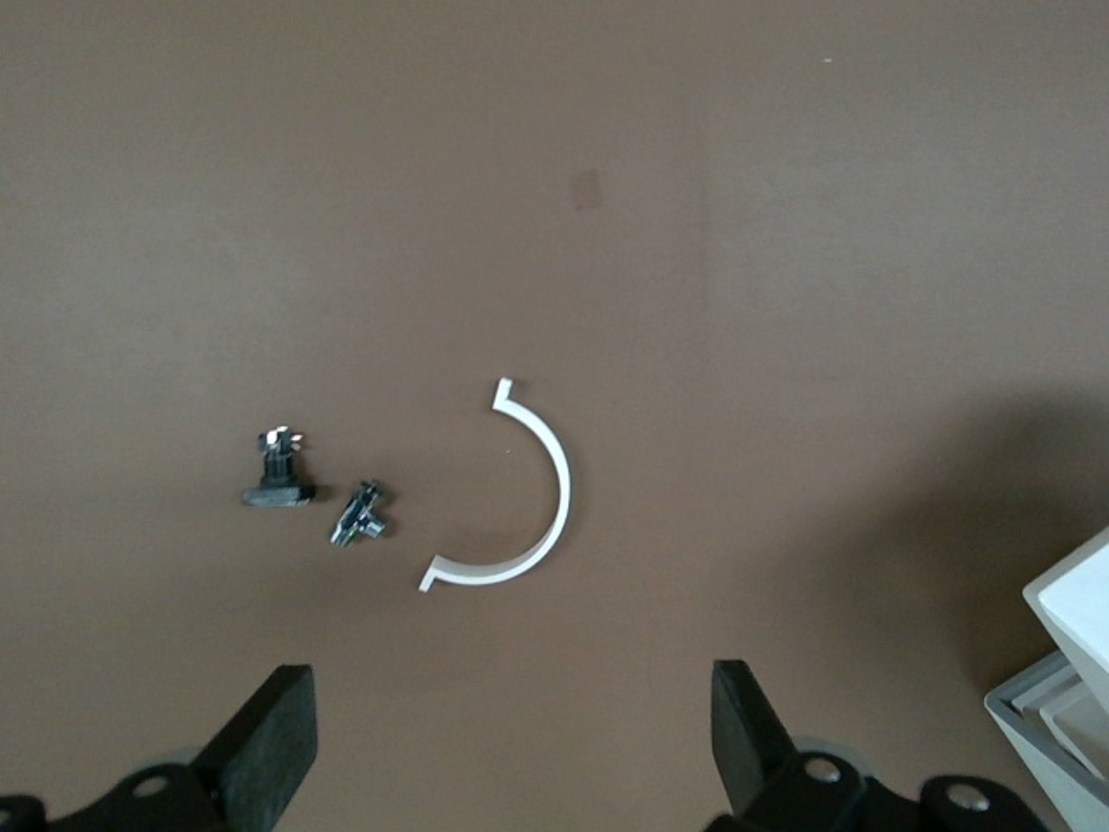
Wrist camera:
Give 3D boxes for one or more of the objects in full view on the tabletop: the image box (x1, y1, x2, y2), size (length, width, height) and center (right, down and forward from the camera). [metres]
small metal connector: [331, 480, 386, 546]; [0.060, 0.036, 0.016]; [-0.161, 0.087, 0.573] m

